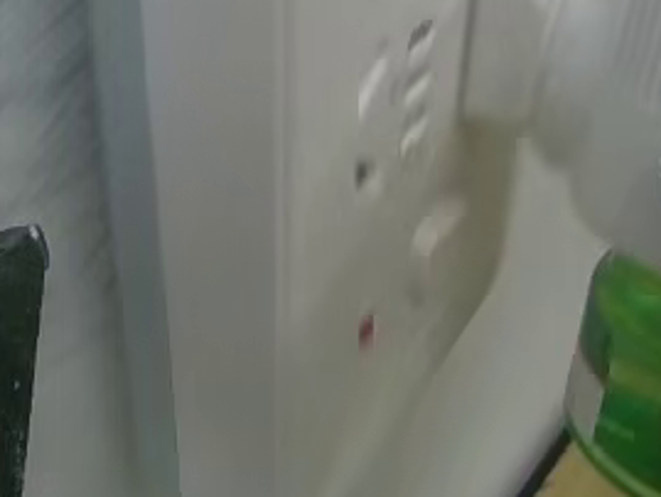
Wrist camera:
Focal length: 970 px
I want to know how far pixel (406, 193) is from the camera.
145 millimetres
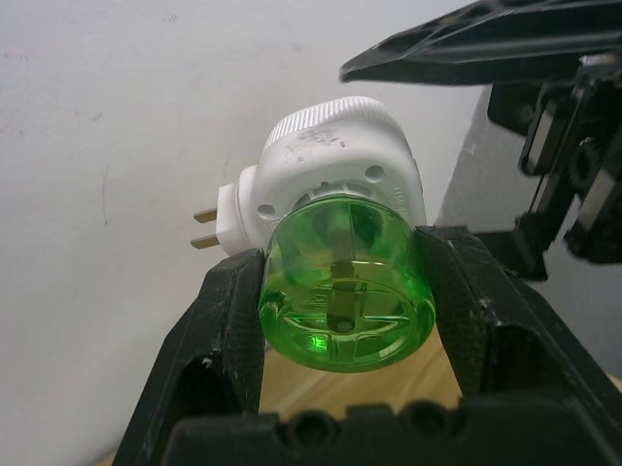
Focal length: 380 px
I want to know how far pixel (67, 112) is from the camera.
147 millimetres
